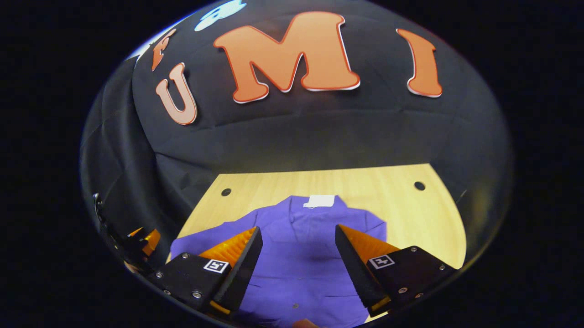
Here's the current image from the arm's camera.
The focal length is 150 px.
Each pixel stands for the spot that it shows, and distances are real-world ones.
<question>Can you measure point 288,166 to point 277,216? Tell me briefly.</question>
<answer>roughly 0.257m</answer>
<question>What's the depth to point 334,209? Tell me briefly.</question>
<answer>Looks like 0.440m.</answer>
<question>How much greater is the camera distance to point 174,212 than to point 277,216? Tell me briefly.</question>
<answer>Just about 0.200m.</answer>
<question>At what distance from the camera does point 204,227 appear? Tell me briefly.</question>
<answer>0.457m.</answer>
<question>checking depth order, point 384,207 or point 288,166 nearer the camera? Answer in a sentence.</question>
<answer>Point 384,207 is closer.</answer>
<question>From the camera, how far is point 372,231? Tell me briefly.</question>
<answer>Close to 0.342m.</answer>
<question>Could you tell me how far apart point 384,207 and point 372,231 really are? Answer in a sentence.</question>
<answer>They're about 0.120m apart.</answer>
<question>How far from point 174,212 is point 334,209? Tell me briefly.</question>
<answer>Roughly 0.912m.</answer>
